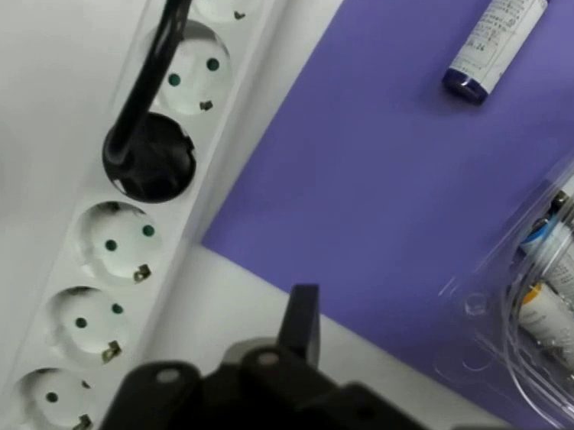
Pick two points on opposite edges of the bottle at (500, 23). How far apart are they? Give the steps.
Real span ≈ 2.3 cm
Edges: (484, 13), (525, 39)
Span in pixels = √((525 - 484)² + (39 - 13)²) = 49 px
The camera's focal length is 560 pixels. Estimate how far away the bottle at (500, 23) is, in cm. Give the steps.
Depth = focal length · real span / span in pixels = 560 · 2.3 / 49 = 26.3 cm
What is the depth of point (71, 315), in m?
0.273
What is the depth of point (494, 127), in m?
0.294
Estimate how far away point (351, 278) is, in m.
0.303
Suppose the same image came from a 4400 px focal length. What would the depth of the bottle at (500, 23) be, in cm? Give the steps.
Depth = focal length · real span / span in pixels = 4400 · 2.3 / 49 = 206.5 cm
